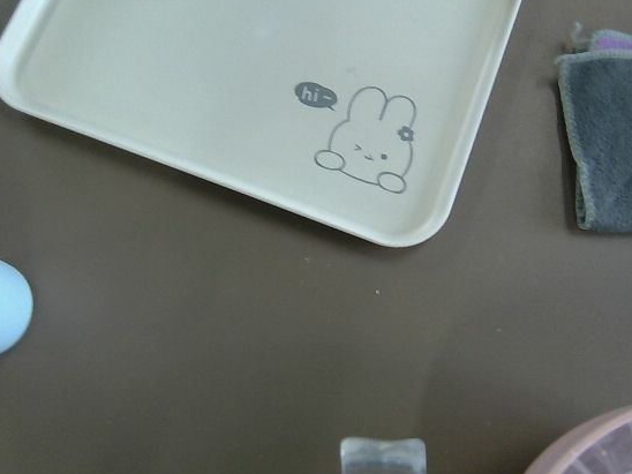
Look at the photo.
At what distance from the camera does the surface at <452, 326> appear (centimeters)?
31.6 centimeters
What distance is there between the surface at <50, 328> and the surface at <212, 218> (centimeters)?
11.7 centimeters
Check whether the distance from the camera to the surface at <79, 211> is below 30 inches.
yes
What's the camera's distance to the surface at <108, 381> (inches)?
12.6 inches
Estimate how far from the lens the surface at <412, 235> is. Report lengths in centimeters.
31.9 centimeters
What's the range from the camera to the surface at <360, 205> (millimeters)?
330 millimeters
